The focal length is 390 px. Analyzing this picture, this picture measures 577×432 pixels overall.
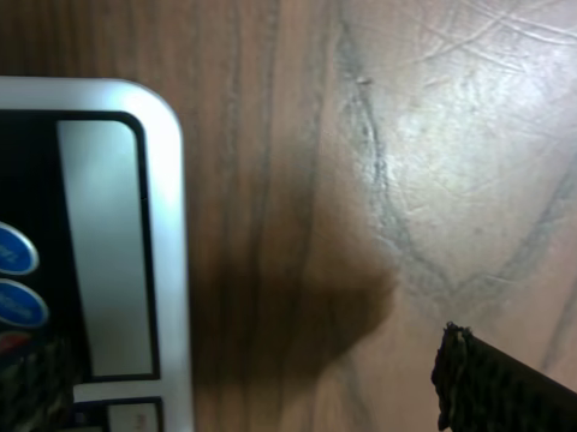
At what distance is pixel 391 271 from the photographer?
11.3cm

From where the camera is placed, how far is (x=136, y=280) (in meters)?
0.088

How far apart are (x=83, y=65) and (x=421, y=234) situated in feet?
0.314

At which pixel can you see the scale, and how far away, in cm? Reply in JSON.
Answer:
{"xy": [112, 240], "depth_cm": 8.4}

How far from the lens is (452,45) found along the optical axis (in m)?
0.096

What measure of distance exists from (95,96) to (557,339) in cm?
14.7

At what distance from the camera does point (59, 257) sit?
3.23 inches

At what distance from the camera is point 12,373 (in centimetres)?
7.0

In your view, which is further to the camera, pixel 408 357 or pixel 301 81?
pixel 408 357

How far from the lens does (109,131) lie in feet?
0.252

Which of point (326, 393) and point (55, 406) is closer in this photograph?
point (55, 406)

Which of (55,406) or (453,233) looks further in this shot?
(453,233)

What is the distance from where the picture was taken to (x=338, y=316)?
0.380 feet

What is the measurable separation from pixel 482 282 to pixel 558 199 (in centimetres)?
3.0

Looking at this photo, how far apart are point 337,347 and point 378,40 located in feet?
0.280

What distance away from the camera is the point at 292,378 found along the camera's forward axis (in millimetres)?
121

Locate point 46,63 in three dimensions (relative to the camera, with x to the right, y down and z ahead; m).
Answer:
(-0.055, -0.035, 0.084)

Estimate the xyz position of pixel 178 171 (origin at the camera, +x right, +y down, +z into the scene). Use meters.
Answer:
(-0.025, -0.010, 0.085)
